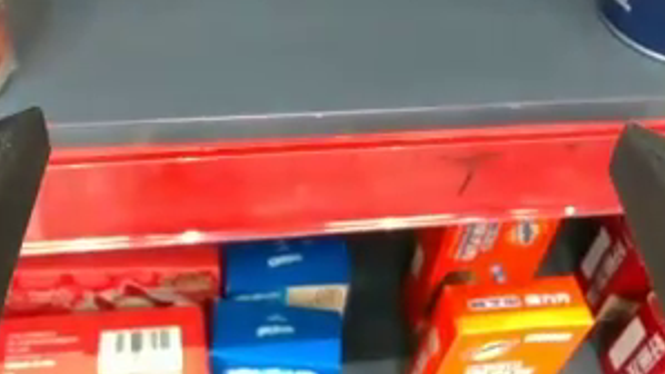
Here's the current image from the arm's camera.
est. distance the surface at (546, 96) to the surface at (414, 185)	6.7 cm
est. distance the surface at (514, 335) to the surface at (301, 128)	31.7 cm
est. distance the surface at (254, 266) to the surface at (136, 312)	9.9 cm
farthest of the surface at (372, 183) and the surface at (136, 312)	The surface at (136, 312)
